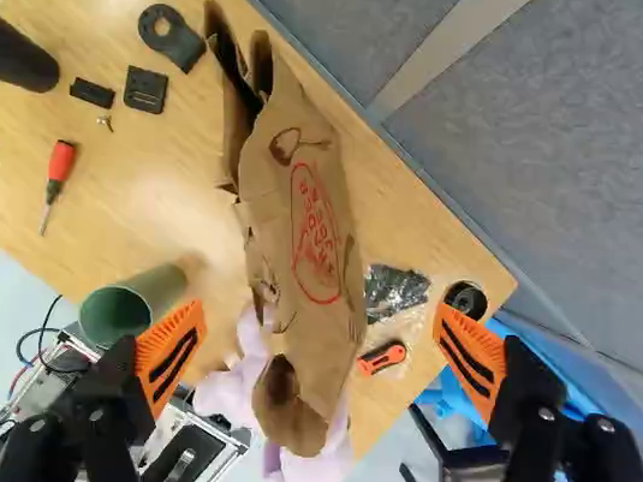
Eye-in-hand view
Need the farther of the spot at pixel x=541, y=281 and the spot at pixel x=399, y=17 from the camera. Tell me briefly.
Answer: The spot at pixel x=541, y=281, it's more distant.
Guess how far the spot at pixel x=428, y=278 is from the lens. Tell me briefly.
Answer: Depth: 23.6 in.
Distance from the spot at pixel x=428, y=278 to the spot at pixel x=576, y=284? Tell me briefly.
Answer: That's roughly 10.7 in.
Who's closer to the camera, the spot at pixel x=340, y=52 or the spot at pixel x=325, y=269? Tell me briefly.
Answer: Looks like the spot at pixel x=325, y=269.
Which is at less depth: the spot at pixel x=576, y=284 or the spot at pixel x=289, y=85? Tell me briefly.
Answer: Pretty sure it's the spot at pixel x=289, y=85.
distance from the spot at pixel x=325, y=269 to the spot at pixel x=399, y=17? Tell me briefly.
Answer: Best guess: 12.6 in.
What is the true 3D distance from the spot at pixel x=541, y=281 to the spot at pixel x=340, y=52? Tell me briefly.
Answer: About 25.2 in.
